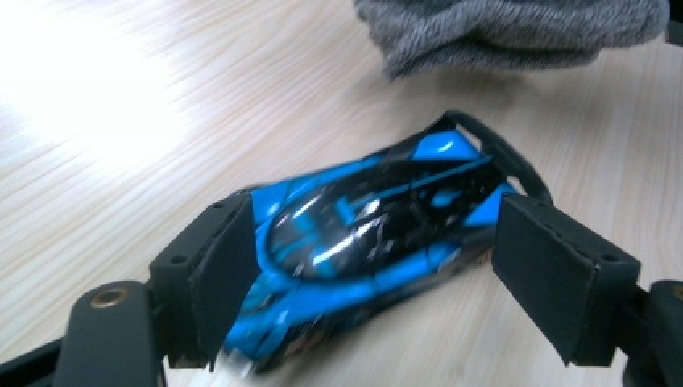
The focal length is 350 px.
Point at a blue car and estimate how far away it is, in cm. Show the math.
Location: (371, 226)
Edge pixels: (335, 166), (400, 298)
Apparent span = sqrt((400 - 335)**2 + (298 - 166)**2) = 147 px
Physical span ~ 6.3 cm
Depth = focal length * physical span / apparent span = 350 * 6.3 / 147 = 15.0 cm
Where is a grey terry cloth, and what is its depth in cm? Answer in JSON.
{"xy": [467, 34], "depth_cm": 17.0}
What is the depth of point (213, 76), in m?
0.23
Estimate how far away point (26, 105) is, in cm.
19.9
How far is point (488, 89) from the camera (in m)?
0.25
